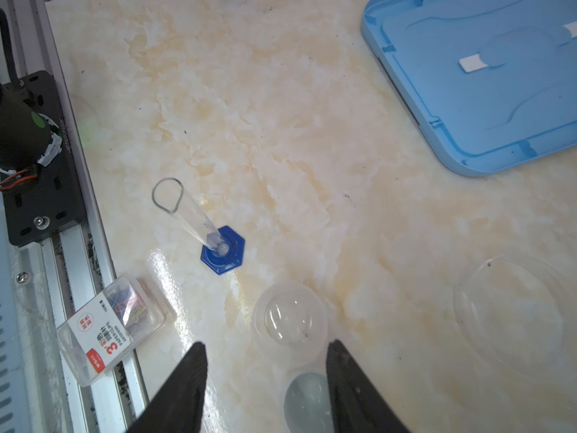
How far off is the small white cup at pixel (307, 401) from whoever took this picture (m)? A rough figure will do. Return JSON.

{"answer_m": 0.18}

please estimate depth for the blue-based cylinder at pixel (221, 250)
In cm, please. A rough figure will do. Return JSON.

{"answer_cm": 22}

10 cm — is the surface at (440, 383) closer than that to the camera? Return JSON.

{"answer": false}

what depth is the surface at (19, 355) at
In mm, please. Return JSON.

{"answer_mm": 187}

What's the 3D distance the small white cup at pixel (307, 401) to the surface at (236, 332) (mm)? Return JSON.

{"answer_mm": 74}

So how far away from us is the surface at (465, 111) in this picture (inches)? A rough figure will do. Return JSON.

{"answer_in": 11}

